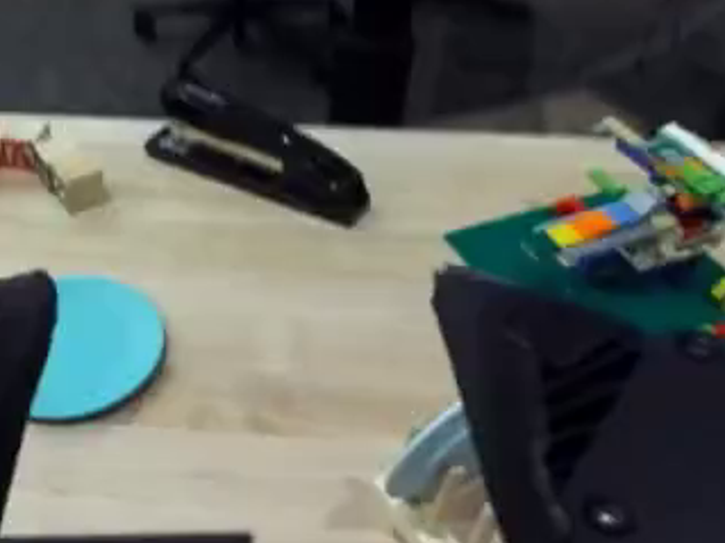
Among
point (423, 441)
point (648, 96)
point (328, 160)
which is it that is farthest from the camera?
point (648, 96)

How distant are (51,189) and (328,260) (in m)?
0.22

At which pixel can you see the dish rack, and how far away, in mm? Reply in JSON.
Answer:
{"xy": [444, 525], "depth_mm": 404}

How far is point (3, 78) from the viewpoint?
7.649 ft

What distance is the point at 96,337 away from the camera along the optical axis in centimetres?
49.6

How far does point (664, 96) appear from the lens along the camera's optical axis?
2.48 meters

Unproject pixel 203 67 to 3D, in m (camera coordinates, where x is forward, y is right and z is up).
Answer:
(2.431, -0.476, 0.615)

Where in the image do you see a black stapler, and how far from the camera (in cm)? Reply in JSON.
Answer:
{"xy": [262, 160], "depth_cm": 61.0}

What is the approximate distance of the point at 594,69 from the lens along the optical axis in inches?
100.79

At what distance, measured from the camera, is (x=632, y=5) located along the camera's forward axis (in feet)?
9.62

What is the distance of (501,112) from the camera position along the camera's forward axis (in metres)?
2.33

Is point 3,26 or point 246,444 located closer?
point 246,444

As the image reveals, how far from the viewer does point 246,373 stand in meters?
0.50

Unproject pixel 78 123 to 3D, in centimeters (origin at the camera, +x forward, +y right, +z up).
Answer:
(67.1, -23.9, 12.4)

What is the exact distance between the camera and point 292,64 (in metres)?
2.48

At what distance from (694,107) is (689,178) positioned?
2105 mm

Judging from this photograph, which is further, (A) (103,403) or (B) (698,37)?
(B) (698,37)

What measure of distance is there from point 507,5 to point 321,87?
847mm

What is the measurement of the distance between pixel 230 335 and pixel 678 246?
28.1 cm
